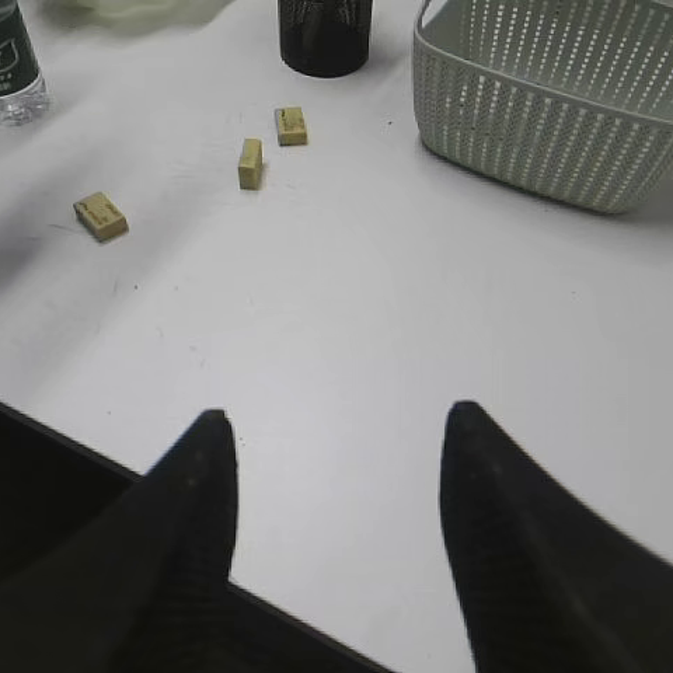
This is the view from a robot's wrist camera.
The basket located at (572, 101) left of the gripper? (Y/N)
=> N.
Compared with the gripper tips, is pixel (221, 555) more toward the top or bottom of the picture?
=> Bottom.
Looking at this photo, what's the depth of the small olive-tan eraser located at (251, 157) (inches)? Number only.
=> 18.9
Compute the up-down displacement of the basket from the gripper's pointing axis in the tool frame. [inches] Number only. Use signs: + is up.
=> 0.6
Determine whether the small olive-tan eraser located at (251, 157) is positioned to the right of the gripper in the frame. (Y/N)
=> N.
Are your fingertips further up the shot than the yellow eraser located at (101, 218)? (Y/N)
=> N.
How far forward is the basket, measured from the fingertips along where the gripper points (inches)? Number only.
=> 13.1
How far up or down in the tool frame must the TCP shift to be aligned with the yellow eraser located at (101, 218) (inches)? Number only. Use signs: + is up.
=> -2.3
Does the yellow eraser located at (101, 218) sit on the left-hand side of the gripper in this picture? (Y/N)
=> Y.
